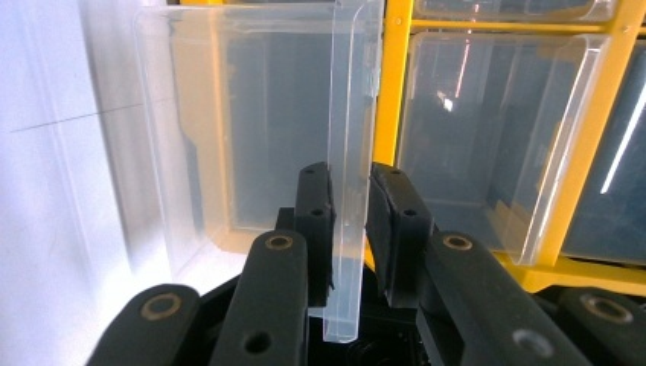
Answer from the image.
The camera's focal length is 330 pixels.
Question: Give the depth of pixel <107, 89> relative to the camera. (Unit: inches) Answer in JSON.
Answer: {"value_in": 5.3}

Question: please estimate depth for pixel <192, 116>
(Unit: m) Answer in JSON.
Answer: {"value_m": 0.181}

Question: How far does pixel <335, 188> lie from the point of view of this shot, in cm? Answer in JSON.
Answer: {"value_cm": 9.2}

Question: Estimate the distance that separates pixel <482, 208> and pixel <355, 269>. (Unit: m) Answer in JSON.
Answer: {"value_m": 0.167}

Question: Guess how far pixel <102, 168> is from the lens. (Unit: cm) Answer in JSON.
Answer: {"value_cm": 13.6}

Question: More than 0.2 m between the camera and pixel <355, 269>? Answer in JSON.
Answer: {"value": false}

